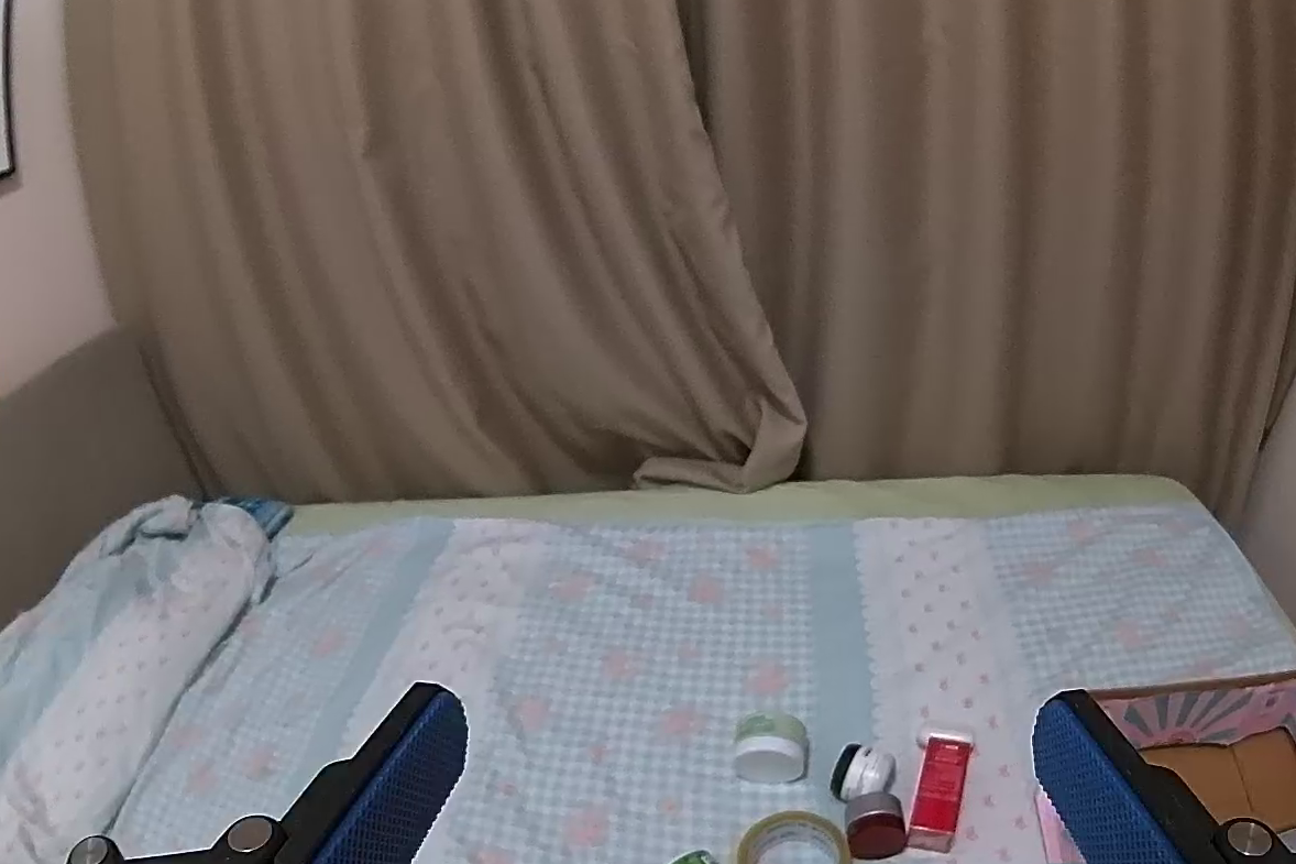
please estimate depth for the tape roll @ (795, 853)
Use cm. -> Depth: 52.5cm.
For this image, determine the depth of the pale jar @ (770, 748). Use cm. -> Around 58.7cm.
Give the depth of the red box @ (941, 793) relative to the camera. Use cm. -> Estimated at 53.6cm.
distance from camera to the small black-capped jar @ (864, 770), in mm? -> I'd estimate 551mm.
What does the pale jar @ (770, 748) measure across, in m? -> Something like 0.070m.
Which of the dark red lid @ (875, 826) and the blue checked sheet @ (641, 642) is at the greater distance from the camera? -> The blue checked sheet sits farther back.
